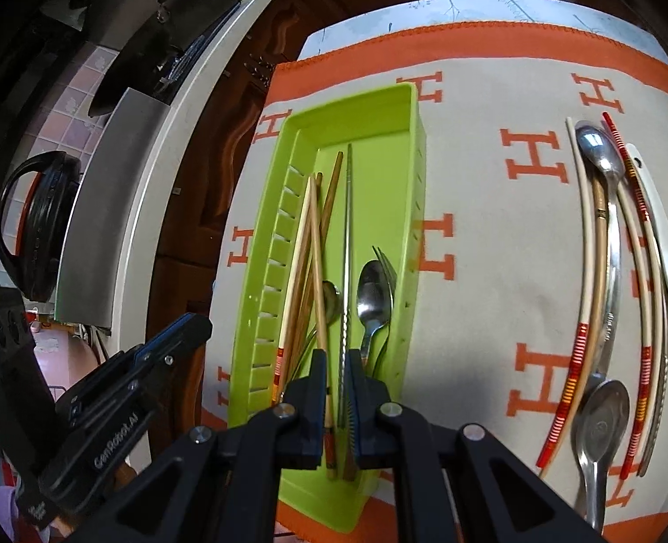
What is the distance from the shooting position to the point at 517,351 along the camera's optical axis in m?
0.13

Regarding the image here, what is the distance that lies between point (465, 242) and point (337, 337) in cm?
11.0

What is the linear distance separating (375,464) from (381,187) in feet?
0.59

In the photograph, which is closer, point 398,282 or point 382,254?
point 398,282

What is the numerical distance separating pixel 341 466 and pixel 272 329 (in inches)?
4.76

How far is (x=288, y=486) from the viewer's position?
152 millimetres

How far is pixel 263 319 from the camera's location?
201 millimetres

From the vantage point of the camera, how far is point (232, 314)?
256 mm

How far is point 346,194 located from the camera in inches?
8.29

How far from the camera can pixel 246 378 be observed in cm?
18.8

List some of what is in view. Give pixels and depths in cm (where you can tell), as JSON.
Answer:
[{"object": "metal chopstick", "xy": [347, 228], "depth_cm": 20.3}, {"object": "white ceramic spoon", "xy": [661, 246]}, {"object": "unsorted utensils", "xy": [612, 266]}]

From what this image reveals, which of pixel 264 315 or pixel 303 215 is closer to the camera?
pixel 264 315

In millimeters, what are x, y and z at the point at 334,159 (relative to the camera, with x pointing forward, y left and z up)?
(227, 0, 100)

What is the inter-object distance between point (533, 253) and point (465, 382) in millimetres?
89

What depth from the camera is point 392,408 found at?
7.8cm

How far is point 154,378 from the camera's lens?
0.10 metres

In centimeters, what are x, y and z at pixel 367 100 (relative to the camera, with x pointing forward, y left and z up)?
(17.3, -2.5, 12.9)

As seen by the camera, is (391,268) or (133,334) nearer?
(391,268)
